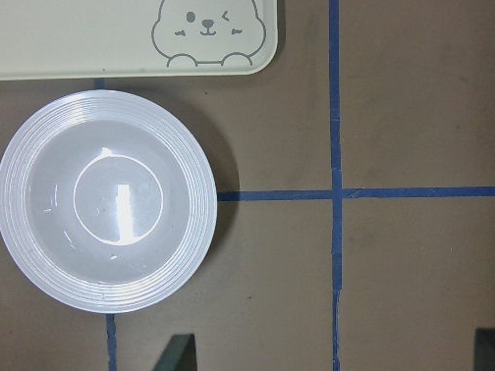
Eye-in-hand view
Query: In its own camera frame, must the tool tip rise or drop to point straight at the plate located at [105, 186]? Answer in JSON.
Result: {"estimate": "up"}
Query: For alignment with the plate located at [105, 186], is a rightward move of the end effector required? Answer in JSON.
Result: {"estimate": false}
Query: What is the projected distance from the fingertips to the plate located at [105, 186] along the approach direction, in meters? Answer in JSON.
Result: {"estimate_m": 0.318}
